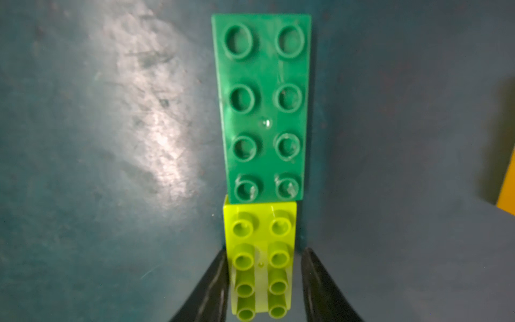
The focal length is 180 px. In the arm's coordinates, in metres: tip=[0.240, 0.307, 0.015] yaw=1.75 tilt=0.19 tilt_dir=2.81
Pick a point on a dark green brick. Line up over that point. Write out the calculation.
Dark green brick: pixel (263, 106)
Where the gripper would land: (259, 262)
Gap right in the image ≈ 0.000 m
Gap up in the image ≈ 0.074 m
Image right, in the arm's axes = (cos(yaw), sin(yaw)) = (cos(1.75), sin(1.75)) = (-0.178, 0.984)
Image up, in the arm's axes = (-sin(yaw), cos(yaw)) = (-0.984, -0.178)
Move = gap right × image right + gap up × image up = 0.000 × (-0.178, 0.984) + 0.074 × (-0.984, -0.178) = (-0.073, -0.013) m
New position = tip + move = (0.240, 0.307) + (-0.073, -0.013) = (0.167, 0.294) m
Distance to move = √((-0.073)² + (-0.013)²) = 0.074 m
Lined up to begin with (within 0.02 m)? 0.074 ≥ 0.02, so no
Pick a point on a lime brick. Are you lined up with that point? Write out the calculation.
Lime brick: pixel (260, 251)
Where the gripper would land: (259, 262)
Gap right in the image ≈ 0.000 m
Gap up in the image ≈ 0.011 m
Image right, in the arm's axes = (cos(yaw), sin(yaw)) = (cos(1.75), sin(1.75)) = (-0.178, 0.984)
Image up, in the arm's axes = (-sin(yaw), cos(yaw)) = (-0.984, -0.178)
Move = gap right × image right + gap up × image up = 0.000 × (-0.178, 0.984) + 0.011 × (-0.984, -0.178) = (-0.011, -0.002) m
New position = tip + move = (0.240, 0.307) + (-0.011, -0.002) = (0.229, 0.305) m
Distance to move = √((-0.011)² + (-0.002)²) = 0.011 m
Lined up (within 0.02 m)? 0.011 < 0.02, so yes
